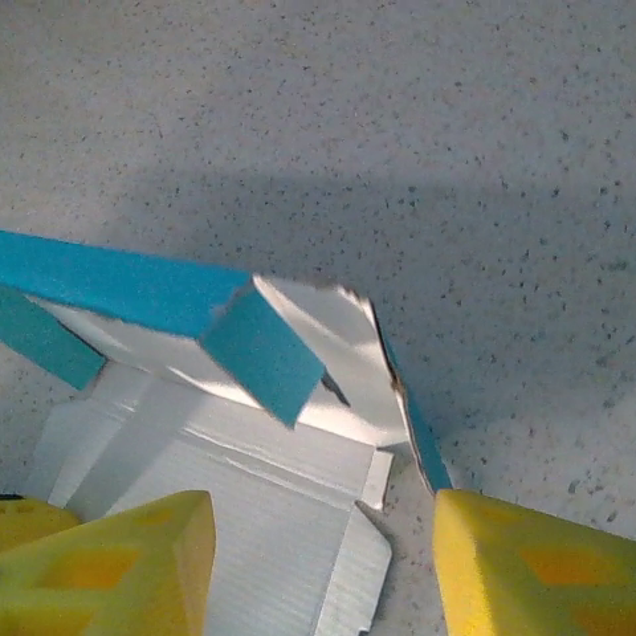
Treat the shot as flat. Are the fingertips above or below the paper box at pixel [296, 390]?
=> below
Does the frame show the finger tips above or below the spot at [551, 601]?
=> above
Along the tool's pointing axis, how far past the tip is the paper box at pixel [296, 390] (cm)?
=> about 6.2 centimeters
